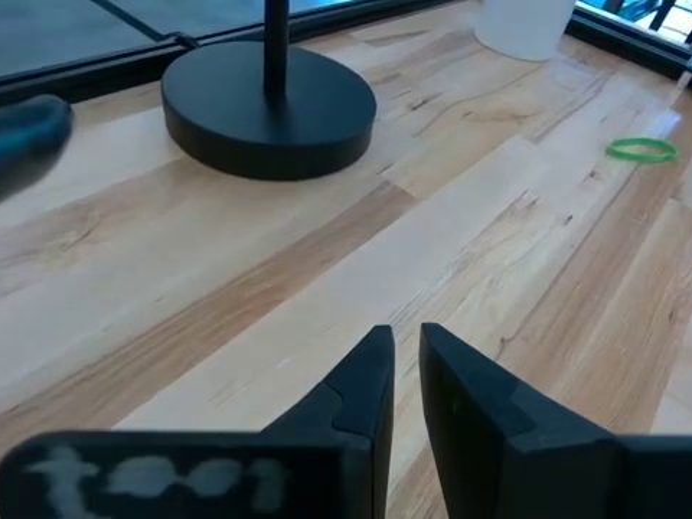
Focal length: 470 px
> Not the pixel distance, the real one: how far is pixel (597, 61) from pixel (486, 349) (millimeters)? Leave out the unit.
504
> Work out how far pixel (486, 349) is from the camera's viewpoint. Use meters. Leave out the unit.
0.241
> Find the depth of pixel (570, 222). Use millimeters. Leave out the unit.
329
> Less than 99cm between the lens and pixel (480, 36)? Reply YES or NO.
YES
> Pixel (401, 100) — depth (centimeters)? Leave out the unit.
41.8
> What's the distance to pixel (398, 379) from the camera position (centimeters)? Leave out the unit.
22.2
